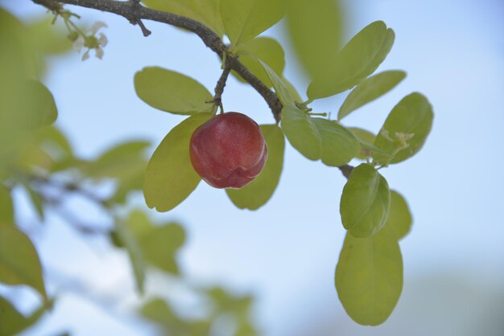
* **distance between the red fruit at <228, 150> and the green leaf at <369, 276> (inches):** 2.1
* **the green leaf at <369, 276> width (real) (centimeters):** 1.8
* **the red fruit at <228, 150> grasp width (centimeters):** 2.0
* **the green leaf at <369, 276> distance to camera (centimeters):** 24.9
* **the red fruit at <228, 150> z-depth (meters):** 0.235
